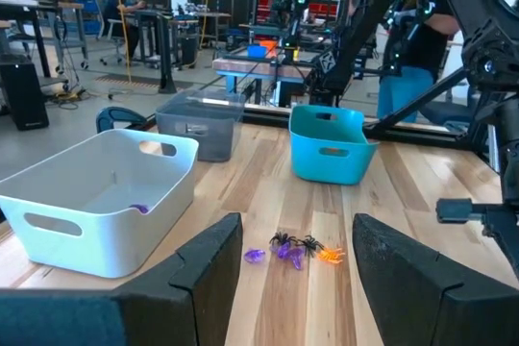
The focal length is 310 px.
If the robot picked up the teal bin at 333,150, which way would it have to carry it in the image to reach the black spider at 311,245, down or up?
Answer: Down
fingertips past the white bin at 57,210 after moving the gripper 7.2 cm forward?
Answer: No
right or left: where does the black spider have to go to get to the white bin at 57,210?
Answer: Left
Seen in this image, does the teal bin at 333,150 lie left or right of the gripper?
Answer: Right
Up or down: where is the teal bin at 333,150 in the image relative to the white bin at 57,210?
Answer: Up
Is the teal bin at 333,150 farther from the camera or closer to it than the white bin at 57,210?
Answer: Farther
